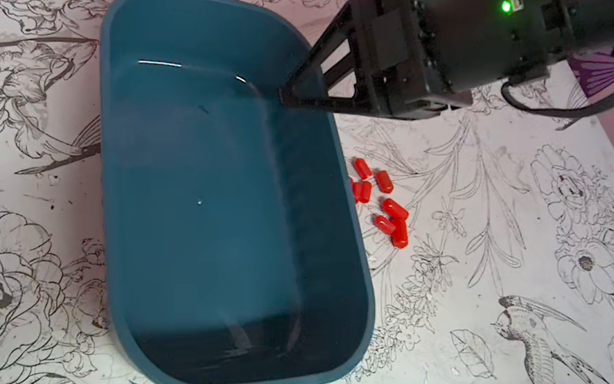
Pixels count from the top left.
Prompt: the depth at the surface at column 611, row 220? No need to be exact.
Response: 62 centimetres

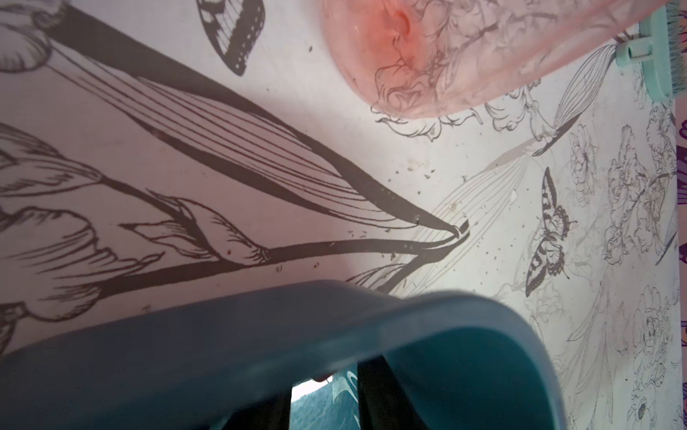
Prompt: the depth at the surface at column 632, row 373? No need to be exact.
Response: 30 centimetres

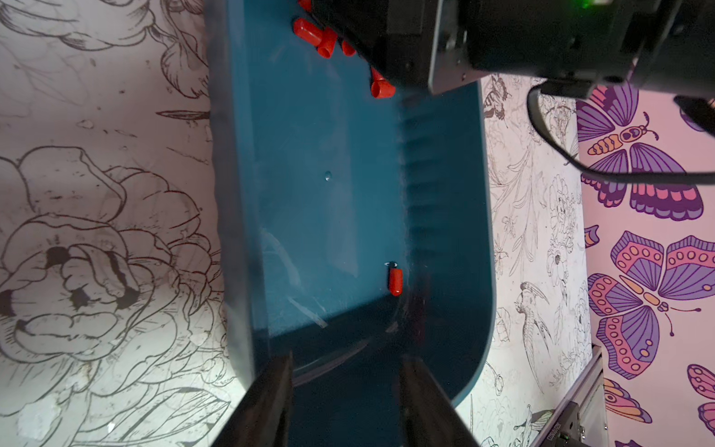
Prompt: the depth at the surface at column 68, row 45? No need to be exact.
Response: 11 centimetres

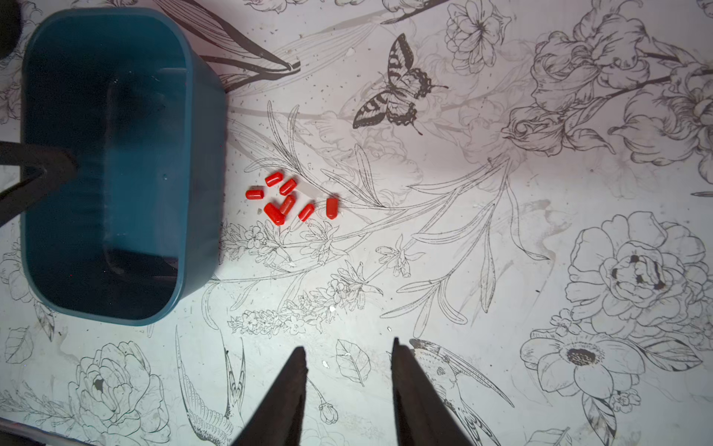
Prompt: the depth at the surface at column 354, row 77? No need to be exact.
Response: 24 centimetres

